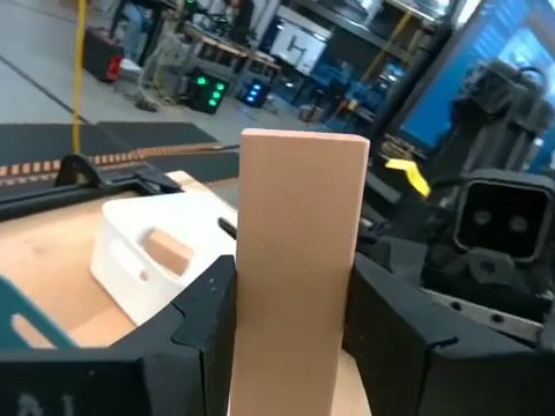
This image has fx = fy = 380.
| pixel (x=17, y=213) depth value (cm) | 40.2 |
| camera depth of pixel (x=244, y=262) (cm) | 9.5 |
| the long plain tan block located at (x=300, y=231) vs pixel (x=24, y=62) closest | long plain tan block located at (x=300, y=231) |
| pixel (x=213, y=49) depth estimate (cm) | 436.5 |
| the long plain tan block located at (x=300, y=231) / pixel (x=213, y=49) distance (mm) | 4728 |
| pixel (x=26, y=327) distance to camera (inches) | 9.4 |
